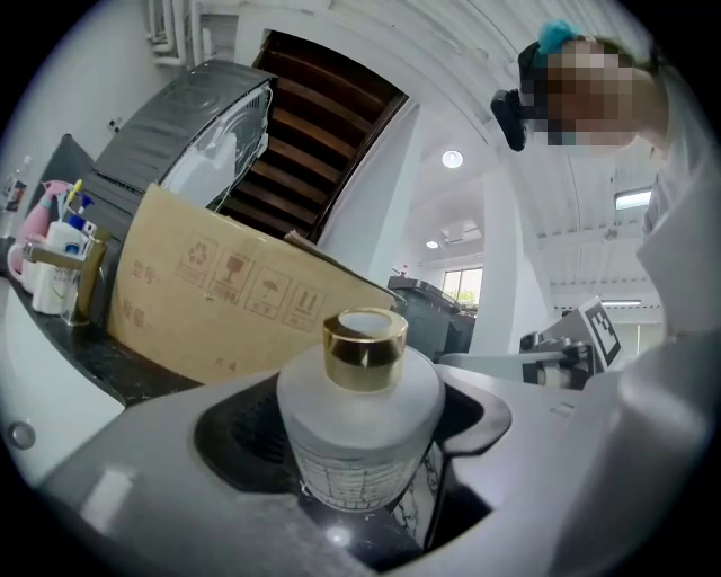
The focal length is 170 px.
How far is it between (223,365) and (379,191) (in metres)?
0.993

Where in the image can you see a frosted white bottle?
[359, 434]

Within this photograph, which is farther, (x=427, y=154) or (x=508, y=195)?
(x=427, y=154)

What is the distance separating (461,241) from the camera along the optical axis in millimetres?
6723

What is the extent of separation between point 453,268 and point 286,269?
8.784 m

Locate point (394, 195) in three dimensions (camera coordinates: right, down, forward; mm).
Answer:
(154, -400, 690)

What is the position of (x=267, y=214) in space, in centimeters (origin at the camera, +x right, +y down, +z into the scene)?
(-118.1, -91.0, 191.9)

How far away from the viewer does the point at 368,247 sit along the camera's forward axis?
0.694 m

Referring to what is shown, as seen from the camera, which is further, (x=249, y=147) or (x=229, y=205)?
(x=229, y=205)

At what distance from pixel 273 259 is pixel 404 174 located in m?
0.791

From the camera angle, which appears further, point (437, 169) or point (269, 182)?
point (437, 169)

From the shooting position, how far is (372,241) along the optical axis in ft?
2.244

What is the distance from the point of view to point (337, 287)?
0.944 ft

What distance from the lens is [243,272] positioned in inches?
8.89

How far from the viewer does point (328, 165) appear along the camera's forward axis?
4.940ft

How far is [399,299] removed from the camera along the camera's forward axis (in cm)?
34.5

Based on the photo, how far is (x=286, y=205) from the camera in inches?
70.81

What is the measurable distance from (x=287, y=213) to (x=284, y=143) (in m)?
0.782
